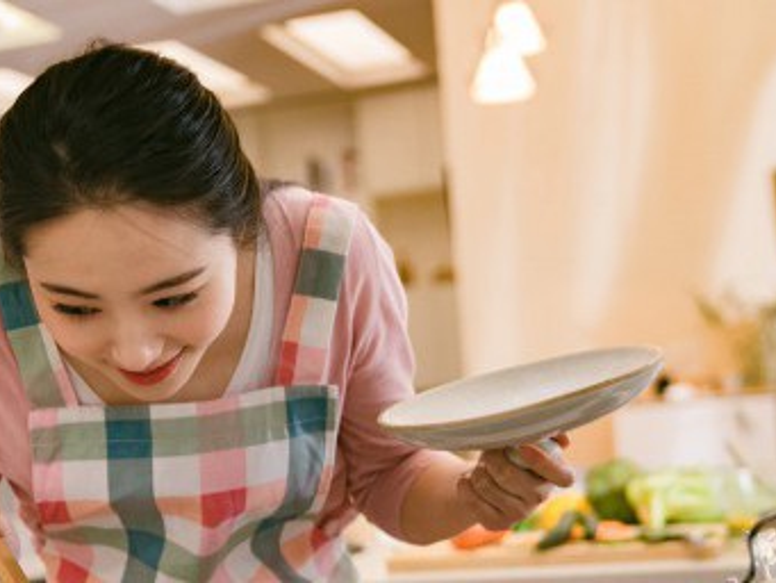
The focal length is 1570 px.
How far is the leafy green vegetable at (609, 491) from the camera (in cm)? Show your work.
Endpoints: (612, 458), (612, 520)
Actual size ≈ 9.8 cm
Size in pixels = 520 - 458 = 62 px
Depth = focal length * actual size / size in pixels = 1570 * 9.8 / 62 = 248.2 cm
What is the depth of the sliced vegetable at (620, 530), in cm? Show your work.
Endpoints: (595, 532), (639, 532)
Actual size ≈ 6.5 cm
Size in pixels = 639 - 595 = 44 px
Depth = focal length * actual size / size in pixels = 1570 * 6.5 / 44 = 231.9 cm
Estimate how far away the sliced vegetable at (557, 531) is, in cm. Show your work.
Endpoints: (579, 511), (540, 551)
Actual size ≈ 7.9 cm
Size in pixels = sqrt((579 - 540)^2 + (551 - 511)^2) = 56 px
Depth = focal length * actual size / size in pixels = 1570 * 7.9 / 56 = 221.5 cm
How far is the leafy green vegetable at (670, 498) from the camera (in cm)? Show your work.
Endpoints: (626, 500), (723, 492)
Actual size ≈ 14.9 cm
Size in pixels = sqrt((723 - 626)^2 + (500 - 492)^2) = 97 px
Depth = focal length * actual size / size in pixels = 1570 * 14.9 / 97 = 241.2 cm
